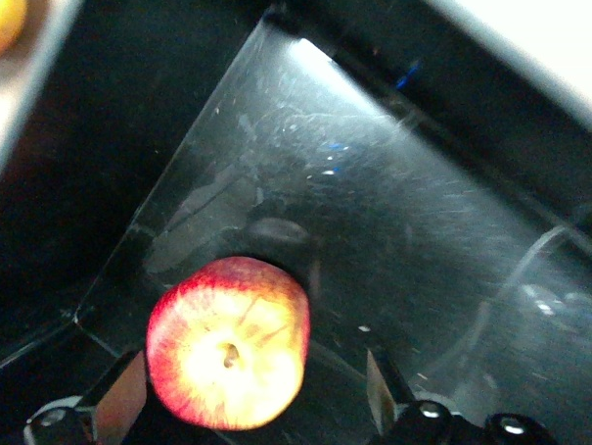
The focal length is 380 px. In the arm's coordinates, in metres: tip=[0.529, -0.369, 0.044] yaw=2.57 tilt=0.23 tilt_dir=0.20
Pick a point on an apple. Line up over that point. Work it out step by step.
Apple: pixel (227, 334)
Spot straight below the gripper: (258, 357)
Gap right in the picture ~ -0.009 m
Gap up in the picture ~ 0.017 m
Picture right, in the arm's axes = (cos(yaw), sin(yaw)) = (cos(2.57), sin(2.57)) = (-0.841, 0.541)
Picture up, in the arm's axes = (-sin(yaw), cos(yaw)) = (-0.541, -0.841)
Move = gap right * picture right + gap up * picture up = -0.009 * (-0.841, 0.541) + 0.017 * (-0.541, -0.841) = (-0.002, -0.019) m
Target = tip + move = (0.529, -0.369) + (-0.002, -0.019) = (0.527, -0.388) m
Distance to move = sqrt((-0.002)**2 + (-0.019)**2) = 0.019 m
Already lined up (within 0.02 m)? 0.019 < 0.02, so yes
